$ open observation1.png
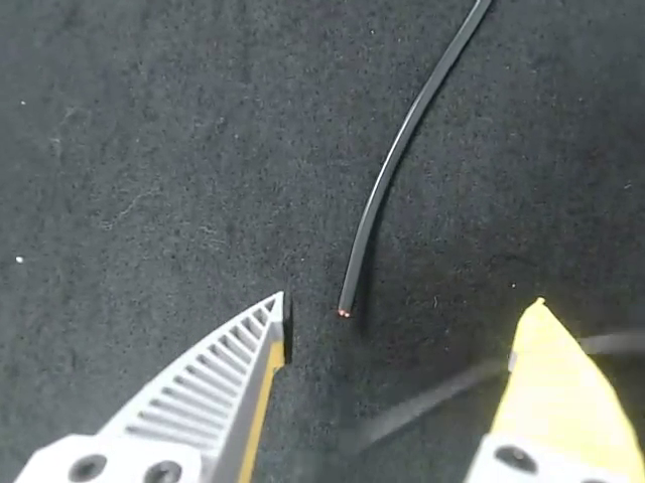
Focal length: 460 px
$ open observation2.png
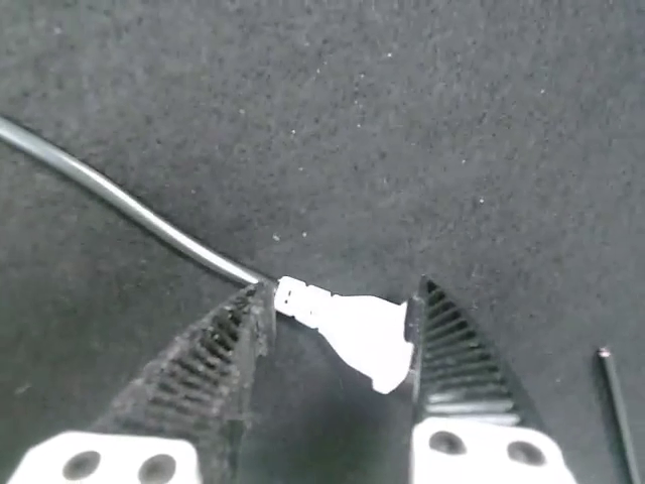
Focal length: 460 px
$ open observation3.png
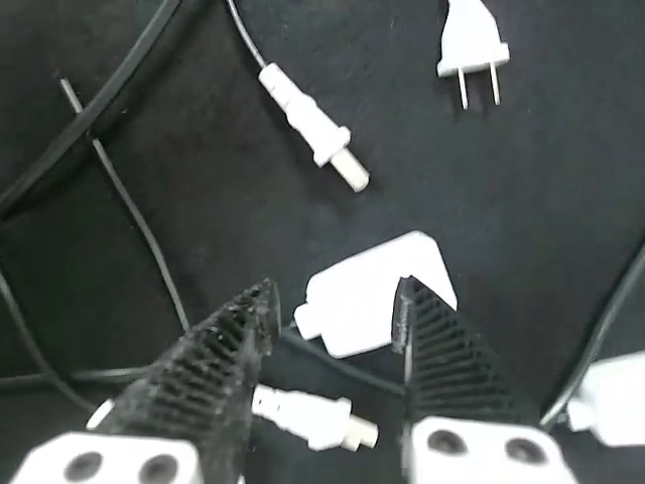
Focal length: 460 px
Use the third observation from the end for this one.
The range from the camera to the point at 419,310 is 15.3 cm.
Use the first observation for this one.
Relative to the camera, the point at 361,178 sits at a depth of 15.6 cm.
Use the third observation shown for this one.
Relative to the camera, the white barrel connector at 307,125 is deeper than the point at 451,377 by 6.5 cm.
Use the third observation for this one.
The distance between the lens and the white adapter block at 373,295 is 16.2 cm.
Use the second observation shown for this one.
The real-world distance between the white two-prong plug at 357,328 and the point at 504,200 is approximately 5.5 cm.
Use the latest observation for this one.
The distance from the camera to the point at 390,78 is 17.8 cm.
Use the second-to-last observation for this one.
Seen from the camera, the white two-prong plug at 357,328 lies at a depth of 12.1 cm.
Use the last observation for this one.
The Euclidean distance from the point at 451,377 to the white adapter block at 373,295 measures 7.0 cm.
